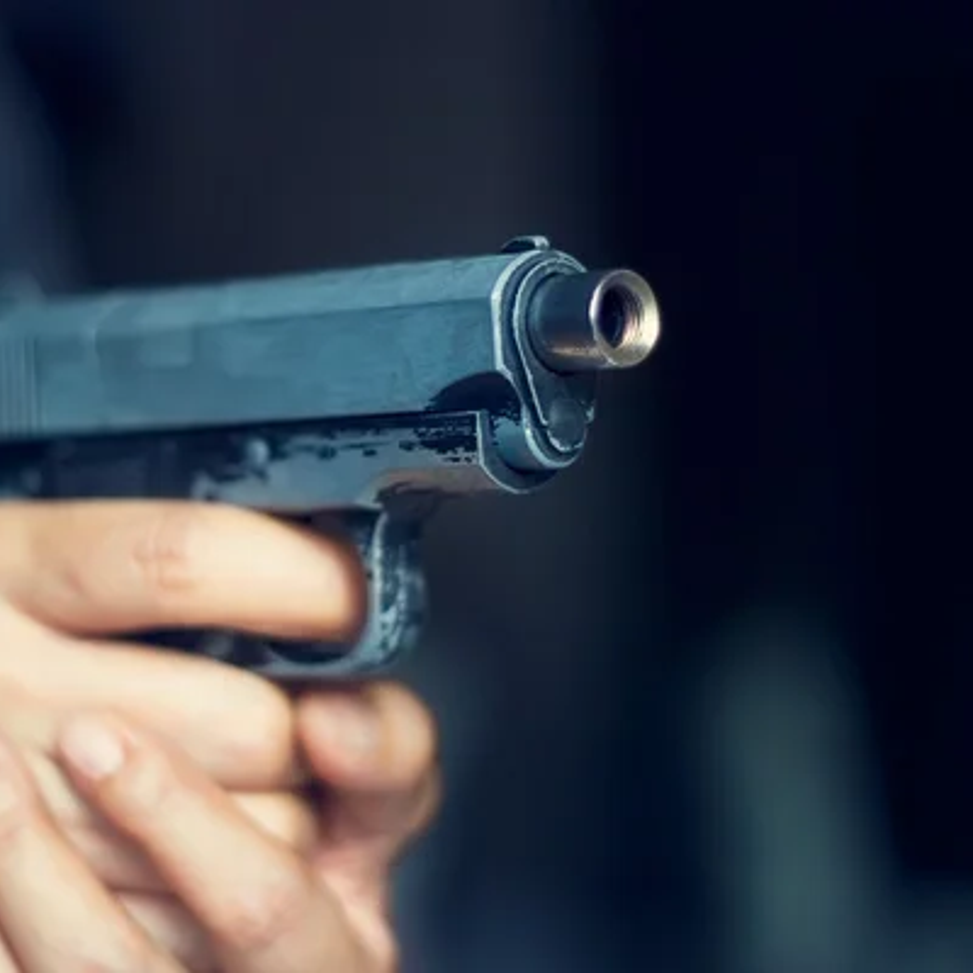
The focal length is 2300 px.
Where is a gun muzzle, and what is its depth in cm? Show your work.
Pixel: (594, 322)
Endpoints: (529, 327), (657, 315)
Size in pixels = sqrt((657 - 529)^2 + (327 - 315)^2) = 129 px
Actual size ≈ 2.1 cm
Depth = focal length * actual size / size in pixels = 2300 * 2.1 / 129 = 37.4 cm
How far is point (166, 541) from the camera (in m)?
0.424
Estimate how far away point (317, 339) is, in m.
0.412
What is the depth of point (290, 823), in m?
0.438
